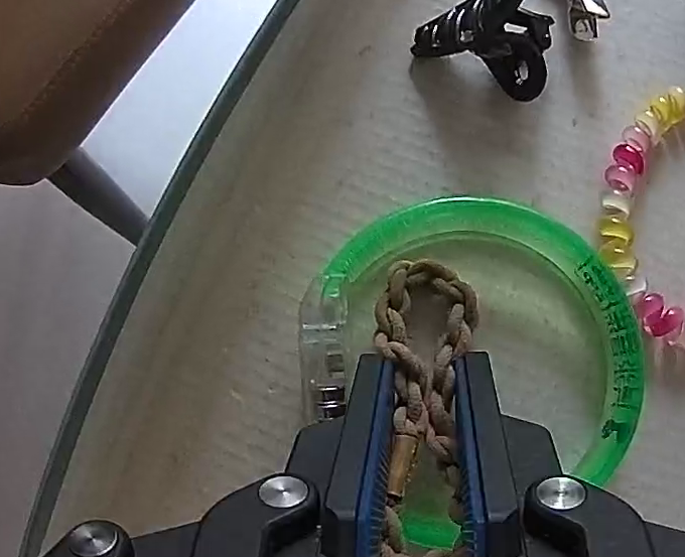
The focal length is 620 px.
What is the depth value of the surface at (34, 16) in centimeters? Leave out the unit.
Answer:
32.3
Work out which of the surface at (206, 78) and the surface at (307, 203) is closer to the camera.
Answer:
surface at (307, 203)
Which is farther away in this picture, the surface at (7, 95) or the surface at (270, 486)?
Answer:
surface at (7, 95)
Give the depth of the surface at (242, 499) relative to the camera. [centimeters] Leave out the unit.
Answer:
8.1
